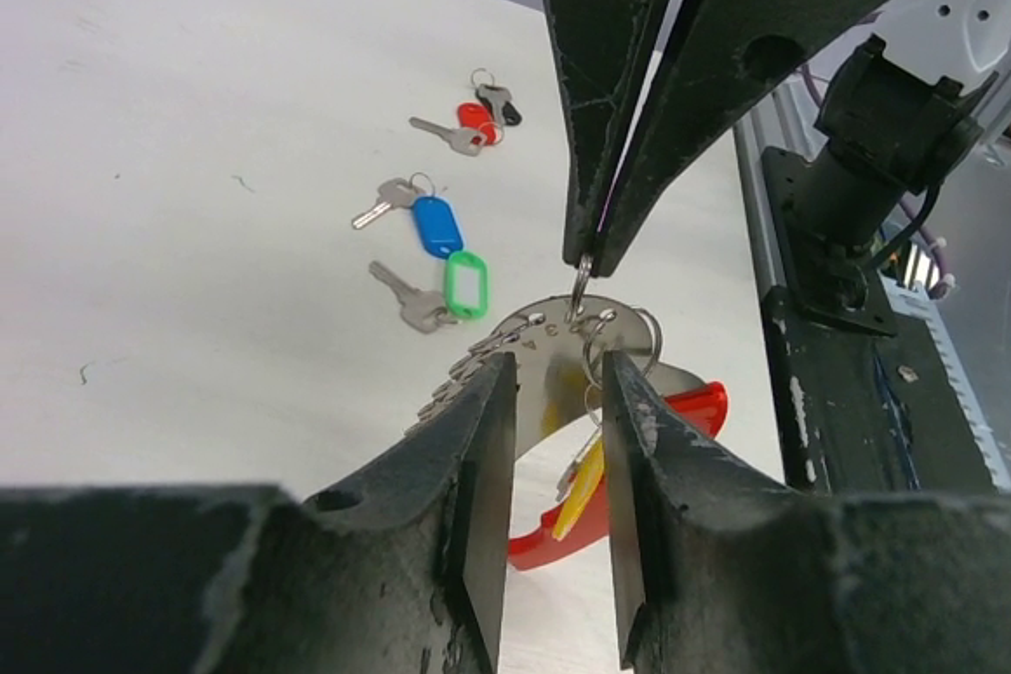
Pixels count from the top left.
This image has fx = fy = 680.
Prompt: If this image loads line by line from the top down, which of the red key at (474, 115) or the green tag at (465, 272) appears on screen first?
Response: The red key.

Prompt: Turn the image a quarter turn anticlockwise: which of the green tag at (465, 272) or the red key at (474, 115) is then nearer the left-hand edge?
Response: The red key.

